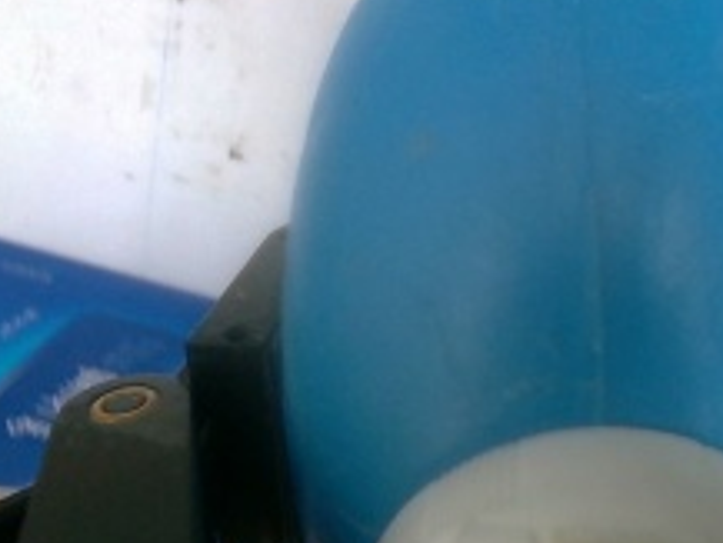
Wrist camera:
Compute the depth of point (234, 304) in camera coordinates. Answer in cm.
Around 8.8 cm.
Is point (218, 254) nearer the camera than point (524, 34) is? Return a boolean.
False
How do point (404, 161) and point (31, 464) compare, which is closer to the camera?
Point (404, 161).
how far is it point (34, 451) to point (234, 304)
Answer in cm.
Around 21.4 cm.
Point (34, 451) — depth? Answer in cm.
Around 27.0 cm.
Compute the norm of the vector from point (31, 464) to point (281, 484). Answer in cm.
Around 21.0 cm.
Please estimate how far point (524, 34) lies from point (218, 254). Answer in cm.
Around 32.7 cm.
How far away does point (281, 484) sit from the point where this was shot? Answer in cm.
Around 8.3 cm.
